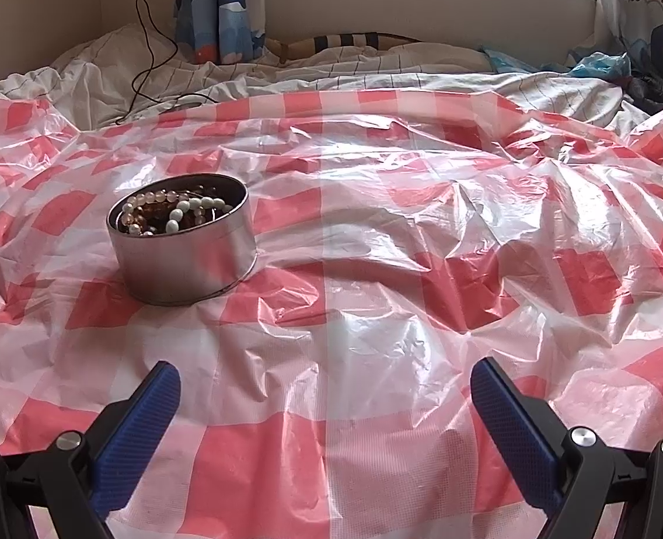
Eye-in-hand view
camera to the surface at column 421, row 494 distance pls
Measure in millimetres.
95 mm
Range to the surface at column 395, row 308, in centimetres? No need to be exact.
19 cm
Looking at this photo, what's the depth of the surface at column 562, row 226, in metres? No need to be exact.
0.24 m
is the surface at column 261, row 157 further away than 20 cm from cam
yes
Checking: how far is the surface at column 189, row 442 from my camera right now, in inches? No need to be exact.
5 in
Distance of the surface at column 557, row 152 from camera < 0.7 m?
yes
